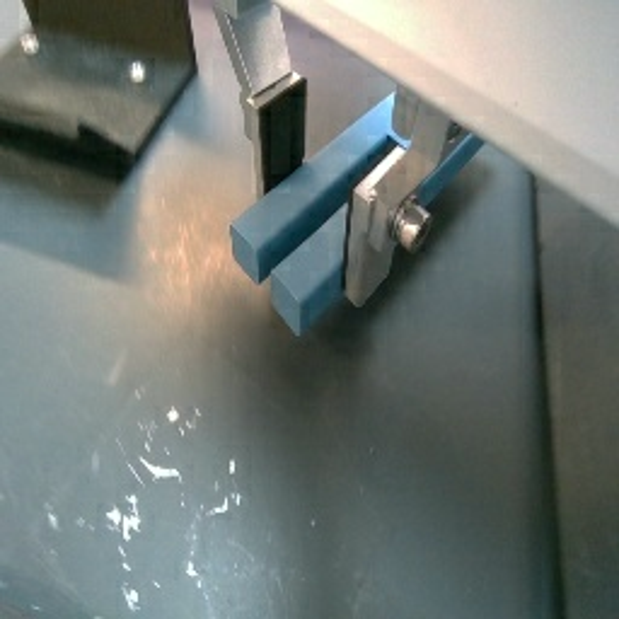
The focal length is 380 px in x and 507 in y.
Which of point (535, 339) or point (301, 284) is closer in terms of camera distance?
point (301, 284)

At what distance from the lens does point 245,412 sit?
0.465 ft

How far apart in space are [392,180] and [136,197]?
136 mm

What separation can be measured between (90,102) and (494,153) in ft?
0.766

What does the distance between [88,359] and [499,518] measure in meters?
0.158

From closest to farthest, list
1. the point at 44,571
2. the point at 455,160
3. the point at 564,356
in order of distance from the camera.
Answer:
the point at 44,571
the point at 564,356
the point at 455,160

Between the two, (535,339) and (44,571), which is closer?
(44,571)

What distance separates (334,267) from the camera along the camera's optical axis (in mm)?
140

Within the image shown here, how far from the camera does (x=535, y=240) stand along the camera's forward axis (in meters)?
0.185

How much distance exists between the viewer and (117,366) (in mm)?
149

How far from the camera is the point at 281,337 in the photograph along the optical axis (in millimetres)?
157

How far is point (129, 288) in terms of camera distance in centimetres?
16.6

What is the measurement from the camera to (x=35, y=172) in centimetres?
19.8

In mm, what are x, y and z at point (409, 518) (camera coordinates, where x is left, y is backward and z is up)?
(-36, -126, -53)

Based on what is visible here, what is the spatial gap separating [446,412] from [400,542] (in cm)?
4.2

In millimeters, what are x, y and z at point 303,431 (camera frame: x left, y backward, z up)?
(0, -139, -34)

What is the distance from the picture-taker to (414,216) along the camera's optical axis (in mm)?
114

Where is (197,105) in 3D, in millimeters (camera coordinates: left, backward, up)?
(64, -229, 93)

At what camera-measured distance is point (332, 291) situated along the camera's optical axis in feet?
0.470

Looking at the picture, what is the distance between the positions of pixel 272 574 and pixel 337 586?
2.1cm

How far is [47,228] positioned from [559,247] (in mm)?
237

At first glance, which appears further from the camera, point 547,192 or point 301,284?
point 547,192

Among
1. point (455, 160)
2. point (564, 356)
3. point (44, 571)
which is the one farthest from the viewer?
point (455, 160)
